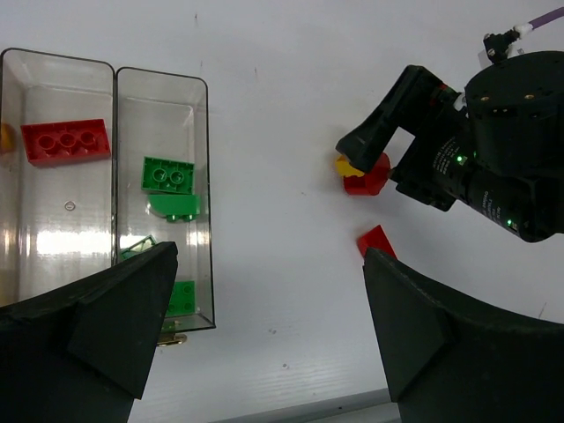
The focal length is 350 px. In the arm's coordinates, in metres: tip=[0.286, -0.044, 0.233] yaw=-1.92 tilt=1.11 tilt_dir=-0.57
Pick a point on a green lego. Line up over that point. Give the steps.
Green lego: pixel (165, 175)
Where the gripper would land: (188, 266)
Offset right in the image ≈ -0.030 m
Offset up in the image ≈ 0.085 m
Image right, in the arm's axes = (cos(yaw), sin(yaw)) = (cos(-1.92), sin(-1.92)) = (-0.342, -0.940)
Image up, in the arm's axes = (-sin(yaw), cos(yaw)) = (0.940, -0.342)
Move = offset right · image right + offset up · image up = -0.030 · (-0.342, -0.940) + 0.085 · (0.940, -0.342) = (0.090, -0.001) m
New position = tip + move = (0.286, -0.044) + (0.090, -0.001) = (0.376, -0.045) m
Distance to move = √(0.090² + (-0.001)²) = 0.090 m
Already lined up (within 0.02 m)? 0.090 ≥ 0.02, so no
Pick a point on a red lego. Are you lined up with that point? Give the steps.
Red lego: pixel (77, 141)
Where the gripper would land: (188, 266)
Offset right in the image ≈ -0.107 m
Offset up in the image ≈ 0.107 m
Image right, in the arm's axes = (cos(yaw), sin(yaw)) = (cos(-1.92), sin(-1.92)) = (-0.342, -0.940)
Image up, in the arm's axes = (-sin(yaw), cos(yaw)) = (0.940, -0.342)
Move = offset right · image right + offset up · image up = -0.107 · (-0.342, -0.940) + 0.107 · (0.940, -0.342) = (0.137, 0.064) m
New position = tip + move = (0.286, -0.044) + (0.137, 0.064) = (0.423, 0.020) m
Distance to move = √(0.137² + 0.064²) = 0.151 m
Lined up (within 0.02 m)? 0.151 ≥ 0.02, so no
